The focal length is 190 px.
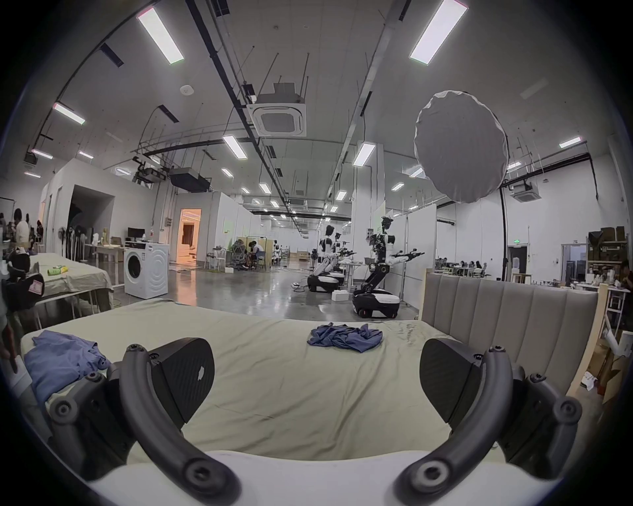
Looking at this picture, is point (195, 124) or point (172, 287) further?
point (195, 124)

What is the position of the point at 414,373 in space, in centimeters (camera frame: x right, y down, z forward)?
(36.1, 44.5, 54.0)

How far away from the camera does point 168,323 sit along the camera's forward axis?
733mm

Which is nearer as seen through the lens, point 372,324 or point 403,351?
point 403,351

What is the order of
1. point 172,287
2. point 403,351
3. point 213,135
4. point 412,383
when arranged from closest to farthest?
point 412,383, point 403,351, point 172,287, point 213,135

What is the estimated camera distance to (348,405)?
40.6cm

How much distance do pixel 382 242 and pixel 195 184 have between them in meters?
6.95

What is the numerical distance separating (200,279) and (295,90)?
5.67 metres

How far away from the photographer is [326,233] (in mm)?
4415

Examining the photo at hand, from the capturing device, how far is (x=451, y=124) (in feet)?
2.84

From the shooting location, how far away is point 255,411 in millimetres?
349

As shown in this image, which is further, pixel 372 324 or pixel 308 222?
pixel 308 222

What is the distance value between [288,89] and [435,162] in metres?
4.69

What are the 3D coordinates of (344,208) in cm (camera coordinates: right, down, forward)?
(129.3, -205.1, 839.7)

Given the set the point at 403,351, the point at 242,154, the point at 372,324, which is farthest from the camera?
the point at 242,154

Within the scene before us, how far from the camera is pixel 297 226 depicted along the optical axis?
796.4 centimetres

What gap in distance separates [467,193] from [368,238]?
17.018 feet

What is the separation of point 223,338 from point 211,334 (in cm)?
6.8

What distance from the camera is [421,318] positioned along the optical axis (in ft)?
3.76

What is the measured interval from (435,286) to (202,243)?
7628 millimetres

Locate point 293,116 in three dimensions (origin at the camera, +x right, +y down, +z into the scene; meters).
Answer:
(-0.401, -2.438, 2.745)

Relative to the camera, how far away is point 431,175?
1273 millimetres

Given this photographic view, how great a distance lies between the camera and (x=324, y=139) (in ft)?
20.46
